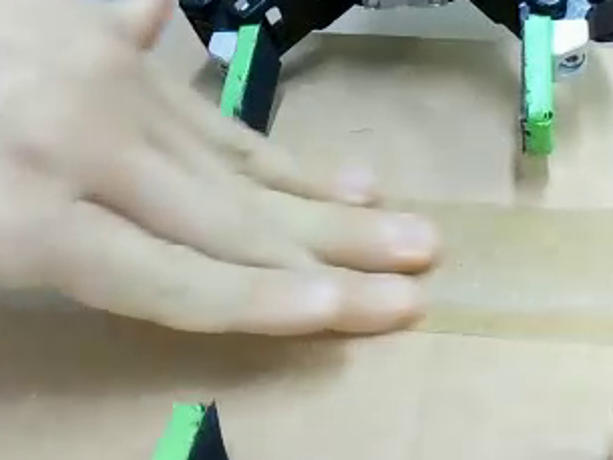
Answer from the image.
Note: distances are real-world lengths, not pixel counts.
Question: what is distance between pixel <439, 230> and pixel <571, 376>
Round it.
Answer: 7 centimeters

Question: what is distance between pixel <455, 454> and pixel <511, 3>
Round it.
Answer: 15 centimeters

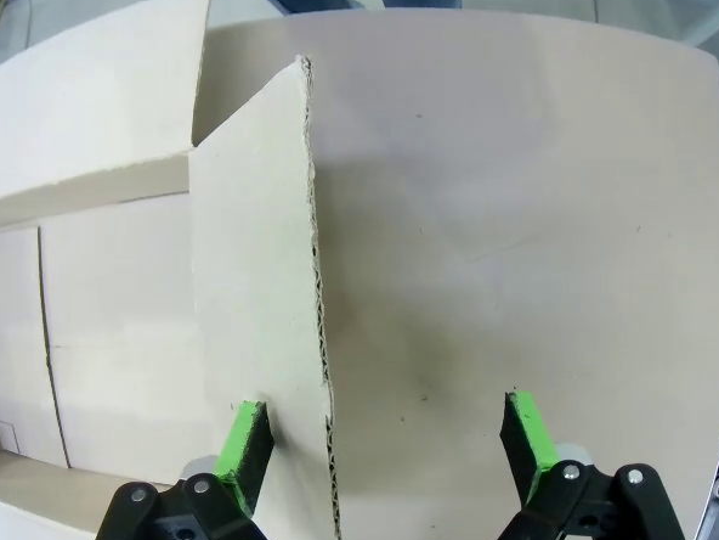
Question: what is distance between pixel <187, 404> and pixel <181, 74>
Round it.
Answer: 25 centimeters

Question: what is distance between pixel <295, 352> and pixel <586, 256>
Round it.
Answer: 26 centimeters

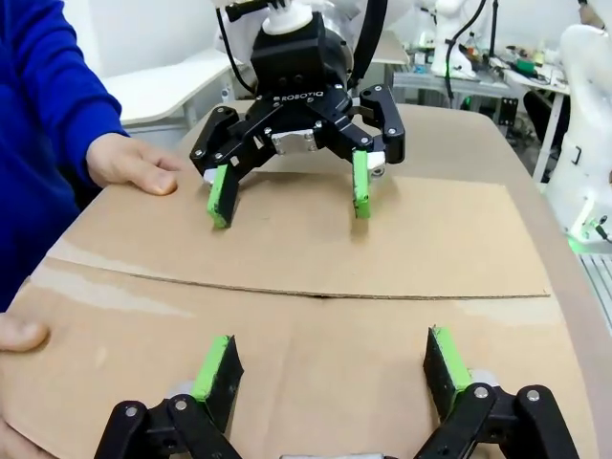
Question: what is distance between pixel <50, 387> and pixel <78, 287>
Round it.
Answer: 7 centimeters

Question: what is distance between pixel <153, 105> and pixel <453, 281>
Round it.
Answer: 85 centimeters

